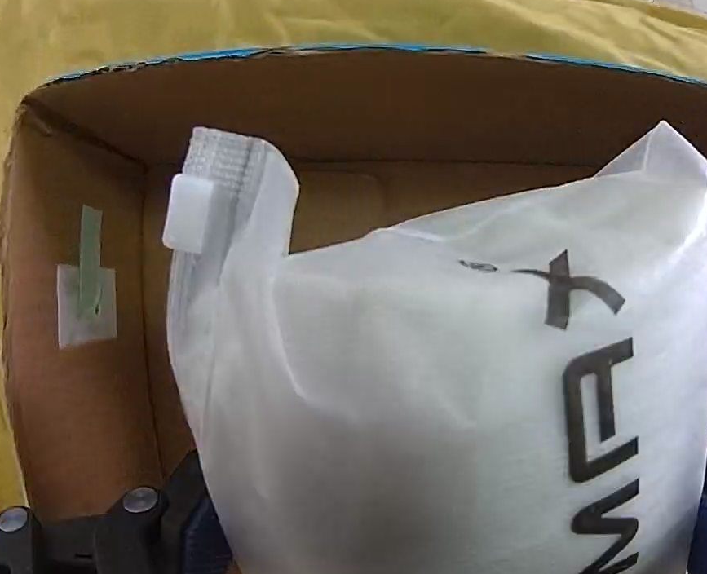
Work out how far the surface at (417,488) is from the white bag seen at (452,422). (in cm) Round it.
Roughly 1 centimeter in a straight line.
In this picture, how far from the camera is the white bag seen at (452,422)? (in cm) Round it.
6 centimeters or so.
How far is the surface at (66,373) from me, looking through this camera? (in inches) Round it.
7 inches from the camera.
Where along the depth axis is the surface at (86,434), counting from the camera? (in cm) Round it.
Looks like 18 centimeters.
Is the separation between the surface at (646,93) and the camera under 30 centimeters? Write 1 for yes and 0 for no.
1
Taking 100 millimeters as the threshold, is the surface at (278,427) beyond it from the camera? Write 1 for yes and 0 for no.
0
